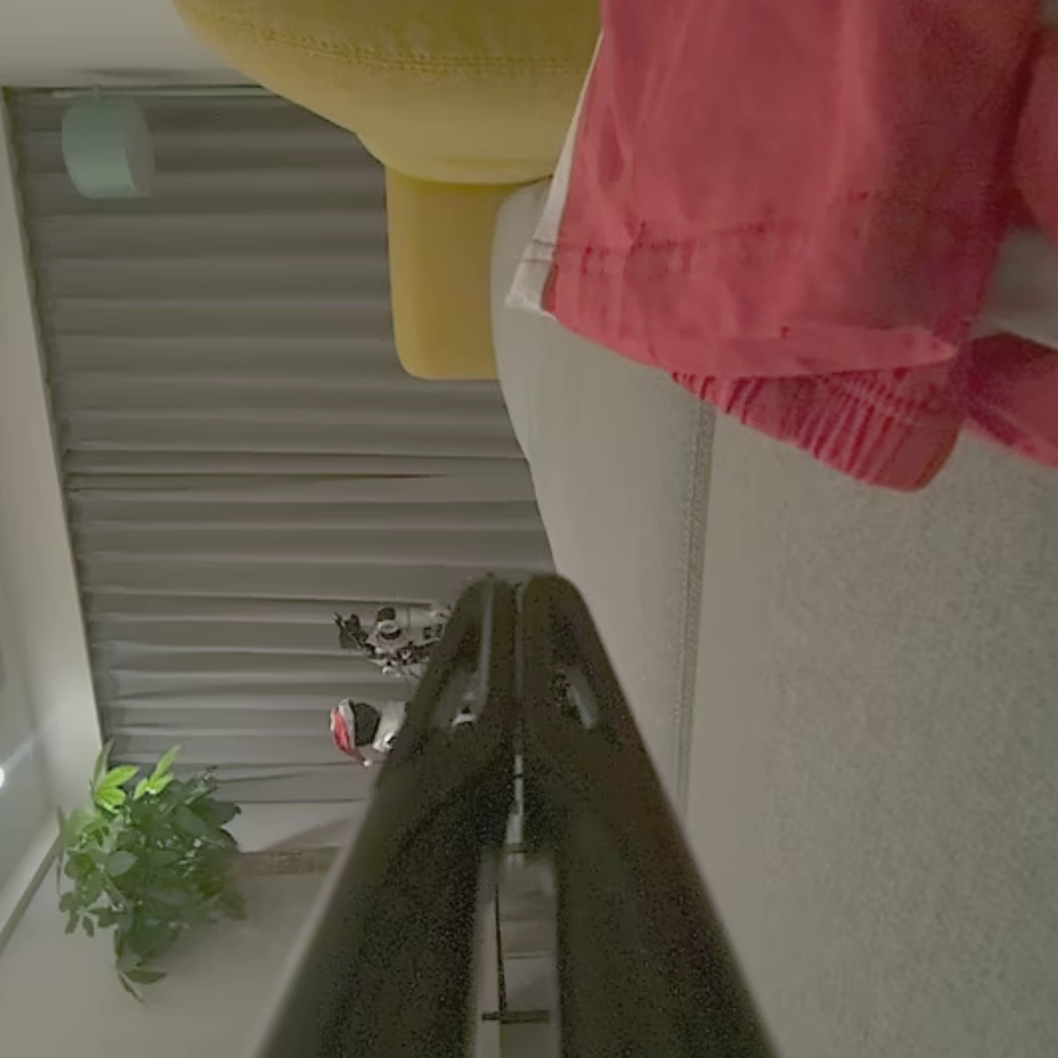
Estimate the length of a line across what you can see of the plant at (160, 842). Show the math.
True size ≈ 69.3 cm
Edges: (69, 916), (216, 798)
Size in the image = √((216 − 69)² + (916 − 798)²) = 189 px
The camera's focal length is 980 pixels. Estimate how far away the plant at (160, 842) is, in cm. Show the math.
Depth = focal length × true size / size in the image = 980 × 69.3 / 189 = 359.3 cm
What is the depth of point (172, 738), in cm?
437.1
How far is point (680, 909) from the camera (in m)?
0.07
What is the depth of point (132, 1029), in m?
3.30
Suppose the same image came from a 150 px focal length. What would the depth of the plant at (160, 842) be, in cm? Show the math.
Depth = focal length × true size / size in the image = 150 × 69.3 / 189 = 55.0 cm
